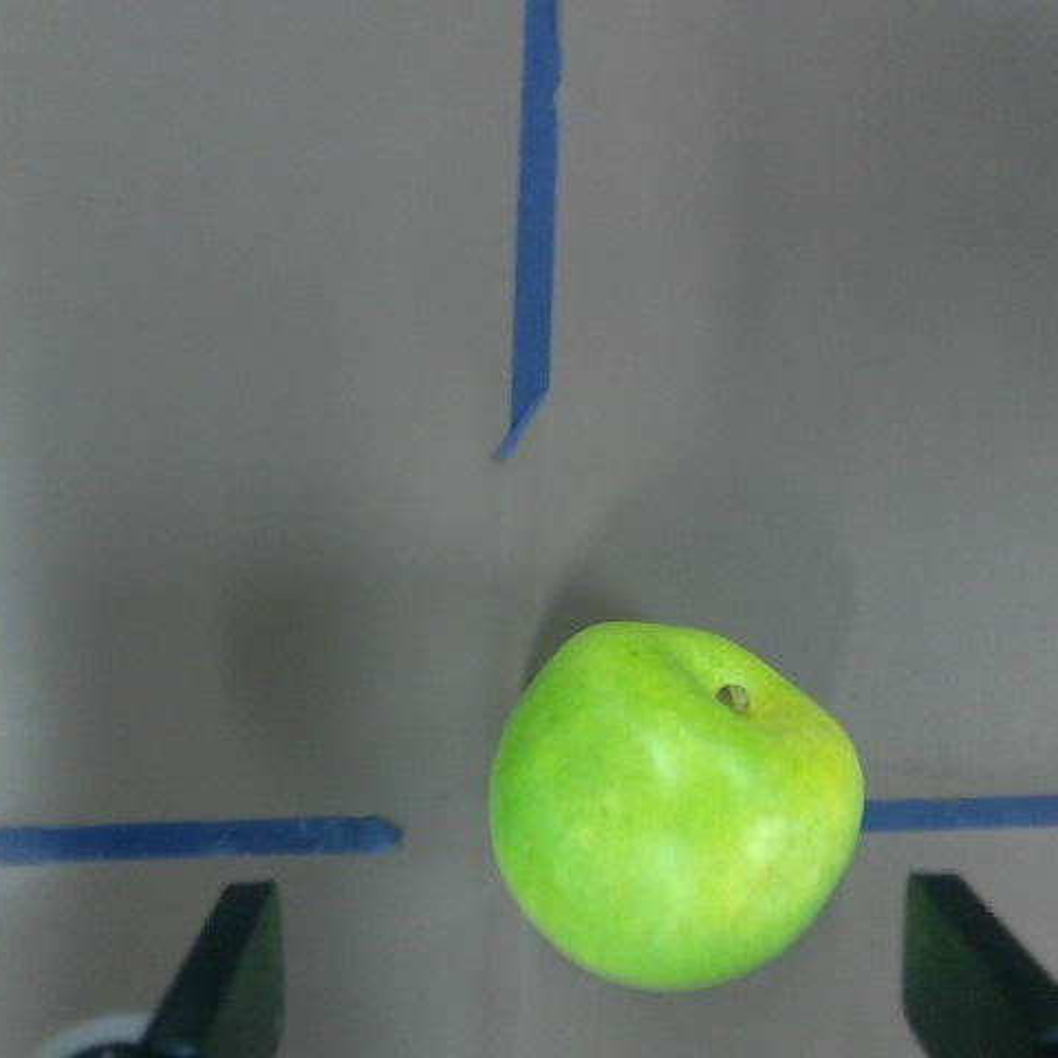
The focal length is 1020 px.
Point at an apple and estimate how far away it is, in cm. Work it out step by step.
Pixel: (679, 794)
Edge pixels: (520, 700), (813, 919)
Span in pixels = √((813 − 520)² + (919 − 700)²) = 366 px
True span ≈ 7.6 cm
Depth = focal length × true span / span in pixels = 1020 × 7.6 / 366 = 21.2 cm
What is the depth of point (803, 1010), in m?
0.29
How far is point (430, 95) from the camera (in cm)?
24.5
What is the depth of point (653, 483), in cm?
26.5
